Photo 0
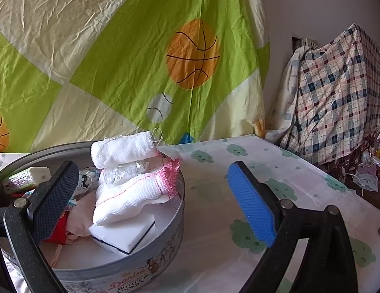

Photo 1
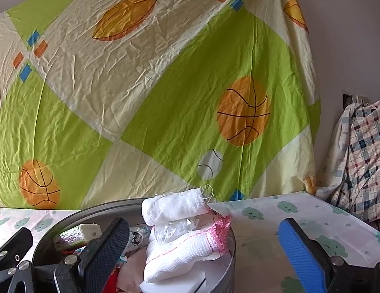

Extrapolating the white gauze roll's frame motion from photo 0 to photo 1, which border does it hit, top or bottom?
bottom
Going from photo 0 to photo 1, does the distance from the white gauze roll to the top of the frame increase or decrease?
increase
